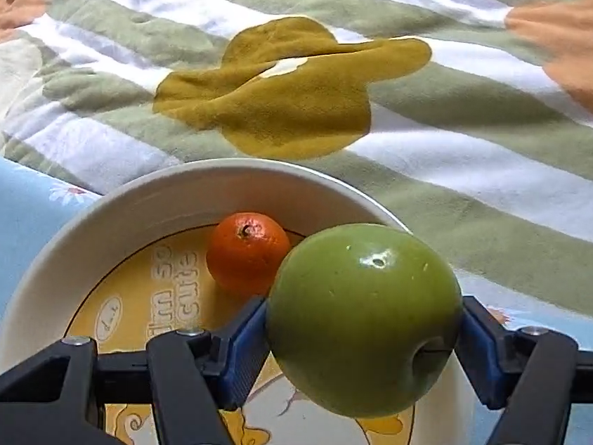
- Would the green apple need a longer hook than the tangerine at (248,247) to pull it in to the camera?
= no
- If this shot were displayed unmirrored, unlike a selfie preview, is the green apple on the right or left of the tangerine at (248,247)?
= right
- With a depth crop keeping only points farther than some threshold, which of the green apple or the tangerine at (248,247) could be kept while the other is removed?
= the tangerine
- If the arm picks up the tangerine at (248,247) and sets it down on the green apple, is its sideways motion in the image leftward?
= no
